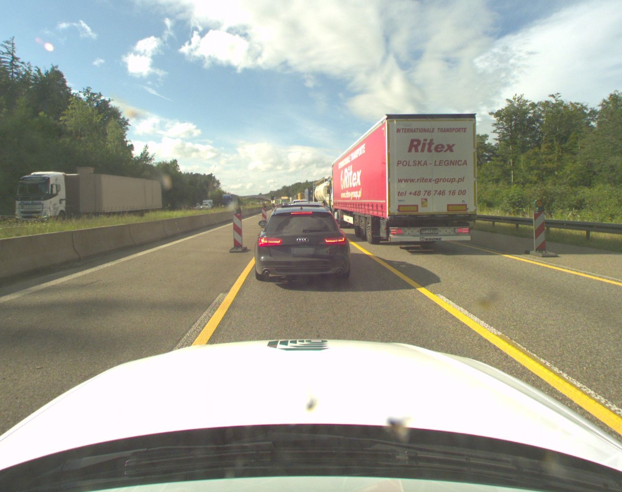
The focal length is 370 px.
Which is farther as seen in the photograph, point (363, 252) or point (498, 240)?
point (498, 240)

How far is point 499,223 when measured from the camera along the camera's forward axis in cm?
2065

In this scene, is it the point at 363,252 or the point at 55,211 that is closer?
the point at 363,252

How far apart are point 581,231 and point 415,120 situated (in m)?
10.4

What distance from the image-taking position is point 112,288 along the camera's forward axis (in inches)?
263

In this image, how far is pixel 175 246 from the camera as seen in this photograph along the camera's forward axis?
1318 centimetres

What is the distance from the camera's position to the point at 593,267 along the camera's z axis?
8.55 m

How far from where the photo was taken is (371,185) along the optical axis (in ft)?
41.1

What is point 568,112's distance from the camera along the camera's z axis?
7506 centimetres

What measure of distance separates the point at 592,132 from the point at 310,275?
72695 mm

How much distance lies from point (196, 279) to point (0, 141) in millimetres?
40398

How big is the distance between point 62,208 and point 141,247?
18.1m

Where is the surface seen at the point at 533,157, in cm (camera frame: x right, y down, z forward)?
(4012, -1602, 6765)

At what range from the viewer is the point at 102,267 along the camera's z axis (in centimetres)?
886

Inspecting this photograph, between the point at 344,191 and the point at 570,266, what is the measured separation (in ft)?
37.2

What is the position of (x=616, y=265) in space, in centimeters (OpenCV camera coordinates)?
(674, 38, 867)

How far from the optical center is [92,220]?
42.6 ft

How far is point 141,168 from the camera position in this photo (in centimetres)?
7007

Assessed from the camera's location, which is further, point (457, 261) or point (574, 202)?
point (574, 202)

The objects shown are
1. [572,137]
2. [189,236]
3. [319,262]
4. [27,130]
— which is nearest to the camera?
[319,262]

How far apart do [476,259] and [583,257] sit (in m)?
2.69

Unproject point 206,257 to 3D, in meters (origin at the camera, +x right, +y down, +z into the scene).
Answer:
(-3.02, 0.29, 10.55)

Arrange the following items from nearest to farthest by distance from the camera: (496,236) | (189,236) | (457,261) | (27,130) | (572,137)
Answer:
(457,261) → (496,236) → (189,236) → (27,130) → (572,137)
